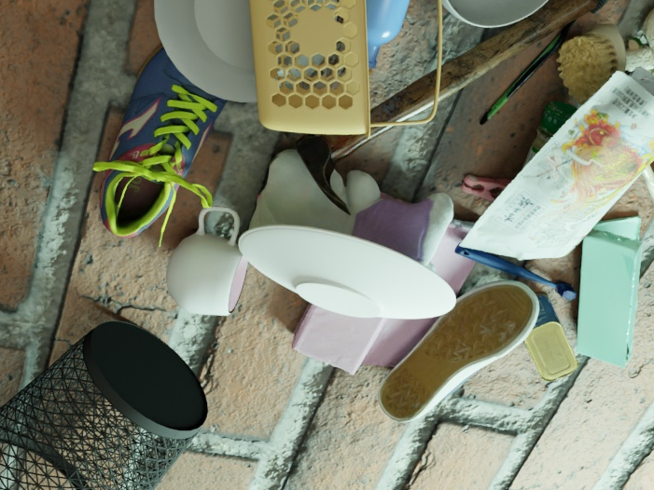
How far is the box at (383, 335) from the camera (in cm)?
100.2
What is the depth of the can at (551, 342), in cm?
106.1
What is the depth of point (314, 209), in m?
0.855
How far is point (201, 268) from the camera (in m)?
0.889
